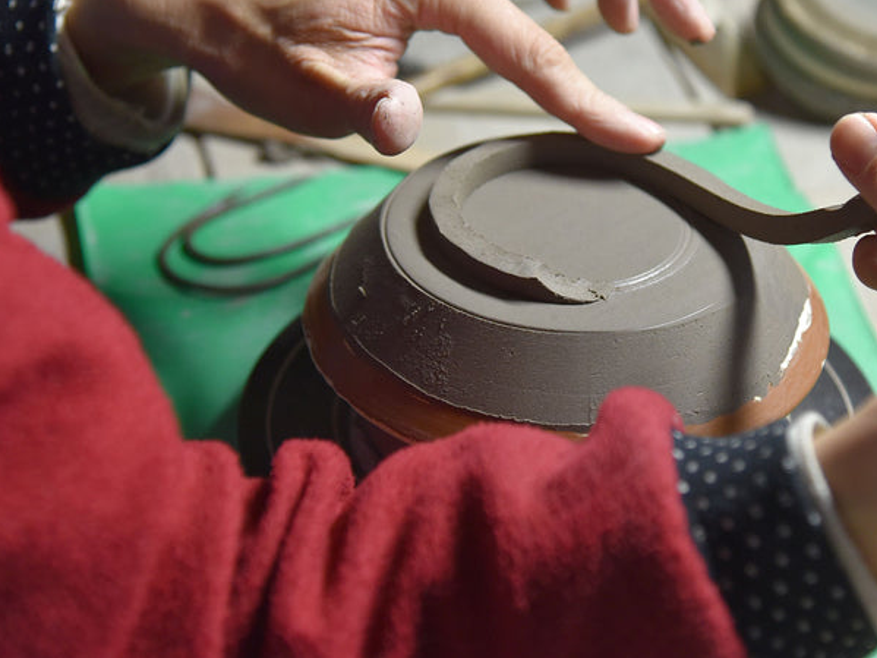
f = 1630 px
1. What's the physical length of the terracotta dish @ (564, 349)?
It measures roughly 13.9 centimetres.
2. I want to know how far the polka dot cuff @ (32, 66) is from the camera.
50.8 centimetres or so.
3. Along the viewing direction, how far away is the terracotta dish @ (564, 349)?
Looks like 42.8 centimetres.
